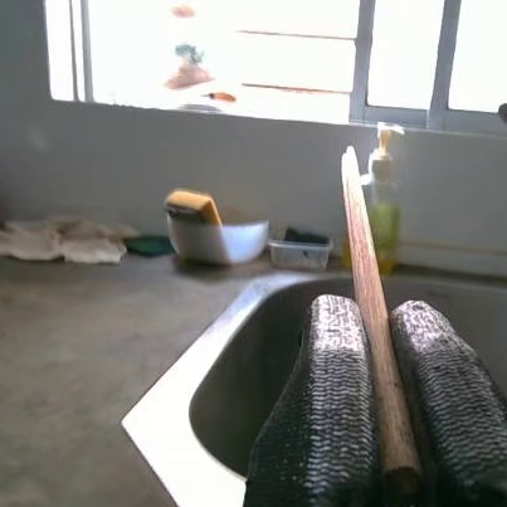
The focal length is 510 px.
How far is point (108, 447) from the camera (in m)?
0.278
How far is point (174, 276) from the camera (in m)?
0.594
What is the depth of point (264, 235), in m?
0.664
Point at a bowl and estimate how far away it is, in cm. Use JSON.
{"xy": [209, 243], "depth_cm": 62.6}
